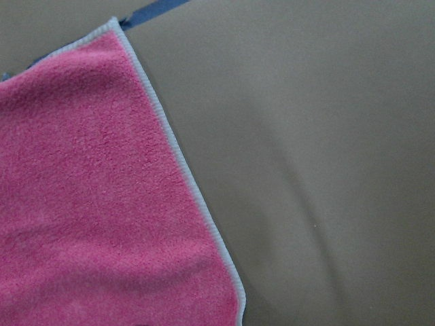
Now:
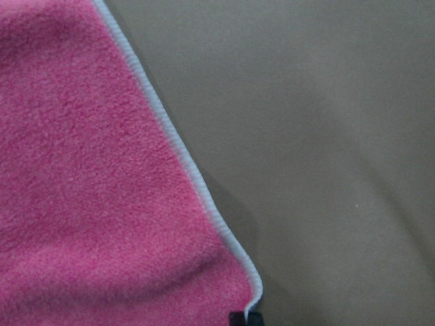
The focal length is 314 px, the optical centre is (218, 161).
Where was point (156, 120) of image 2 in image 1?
[172, 153]
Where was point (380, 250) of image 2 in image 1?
[330, 262]
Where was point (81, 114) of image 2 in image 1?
[116, 144]
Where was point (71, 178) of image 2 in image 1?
[104, 191]
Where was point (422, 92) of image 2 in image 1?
[367, 147]
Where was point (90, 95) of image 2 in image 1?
[124, 130]
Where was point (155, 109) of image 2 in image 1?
[171, 145]
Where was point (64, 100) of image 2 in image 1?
[104, 133]
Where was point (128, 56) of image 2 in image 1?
[155, 104]
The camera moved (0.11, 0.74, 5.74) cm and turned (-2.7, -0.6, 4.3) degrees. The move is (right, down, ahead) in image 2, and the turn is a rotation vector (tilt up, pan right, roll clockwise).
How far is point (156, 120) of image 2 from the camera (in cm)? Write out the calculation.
Same point in image 1: (172, 153)
Lens distortion: small
Corrected for the turn = (172, 153) rotated by (2.7, 0.6, -4.3) degrees = (174, 142)
Parallax in y = 142 - 120 = 22 px
Pixels from centre = 142 - 161 = -19 px
Depth = (focal length * move down - pixels from centre * move ahead) / parallax = (314 * 0.74 - (-19) * 5.74) / 22 = (232.36 - (-109.06)) / 22 = 341.42 / 22 = 15.5 cm
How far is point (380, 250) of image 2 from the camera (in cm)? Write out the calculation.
Same point in image 1: (330, 262)
Lens distortion: small
Corrected for the turn = (330, 262) rotated by (2.7, 0.6, -4.3) degrees = (339, 238)
Parallax in x = 339 - 380 = -41 px
Pixels from centre = 339 - 218 = 121 px
Depth = (focal length * move right - pixels from centre * move ahead) / parallax = (314 * 0.11 - 121 * 5.74) / (-41) = (34.54 - 694.54) / (-41) = -660 / (-41) = 16.1 cm
